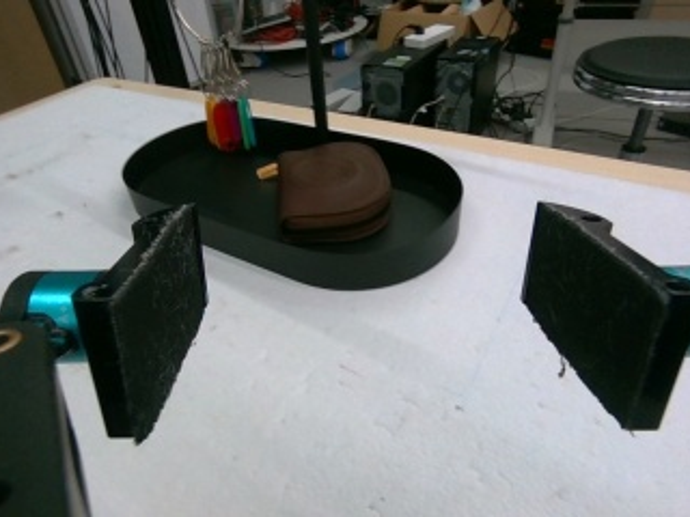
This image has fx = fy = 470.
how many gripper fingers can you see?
two gripper fingers

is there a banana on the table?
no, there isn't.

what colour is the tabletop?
the tabletop is white.

Range to the brown pouch @ (335, 192)? No need to be exact.
338 millimeters

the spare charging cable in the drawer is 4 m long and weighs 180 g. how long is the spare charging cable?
4 m

Let me know the depth of pixel (274, 218). No need to be exact.
369 millimeters

Pixel (352, 490) closer than pixel (95, 98)? Reply YES or NO.
YES

If you measured straight from pixel (451, 449) to pixel (95, 98) with a ruler, what would you get? No need to be exact.
665 millimeters

